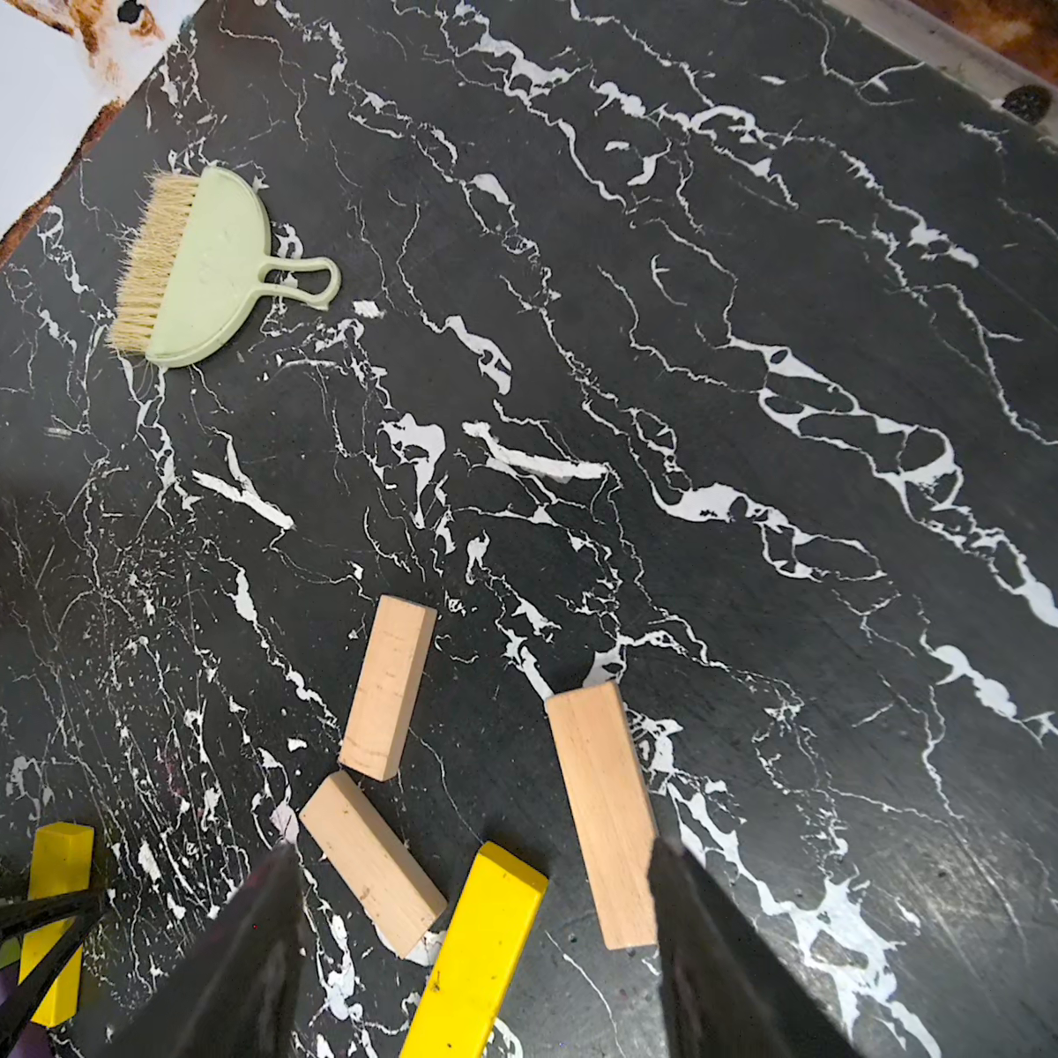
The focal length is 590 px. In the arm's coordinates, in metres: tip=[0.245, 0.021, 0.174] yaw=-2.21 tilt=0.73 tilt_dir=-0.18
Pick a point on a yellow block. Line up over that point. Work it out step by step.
Yellow block: at (502, 894)
Going straight down, the gripper lands at: (624, 742)
Gap right in the picture ≈ -0.051 m
Gap up in the picture ≈ -0.058 m
Picture right, in the arm's axes = (cos(yaw), sin(yaw)) = (cos(-2.21), sin(-2.21)) = (-0.597, -0.803)
Picture up, in the arm's axes = (-sin(yaw), cos(yaw)) = (0.803, -0.597)
Move = gap right × picture right + gap up × picture up = -0.051 × (-0.597, -0.803) + (-0.058) × (0.803, -0.597) = (-0.016, 0.076) m
New position = tip + move = (0.245, 0.021) + (-0.016, 0.076) = (0.229, 0.097) m
Distance to move = √((-0.016)² + 0.076²) = 0.078 m
Lined up to begin with (within 0.02 m)? 0.078 ≥ 0.02, so no
